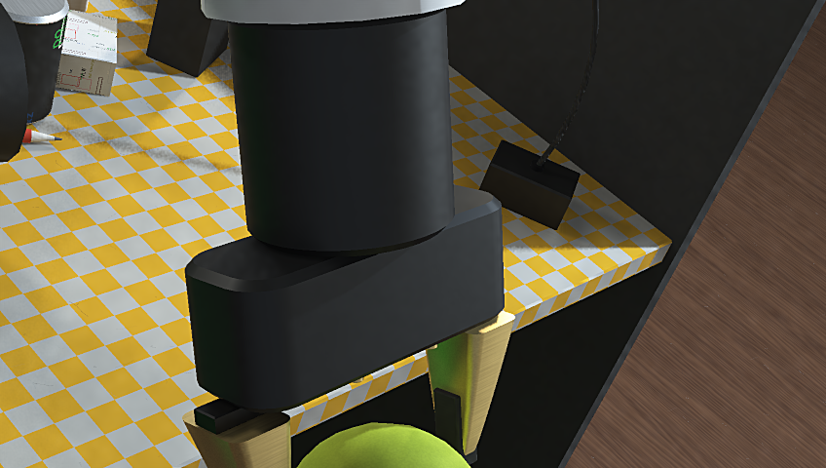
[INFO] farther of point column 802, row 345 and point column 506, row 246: Point column 802, row 345.
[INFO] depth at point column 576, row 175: 1.26 m.
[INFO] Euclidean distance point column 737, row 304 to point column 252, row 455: 2.61 m.
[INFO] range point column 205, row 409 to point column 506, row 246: 0.82 m.
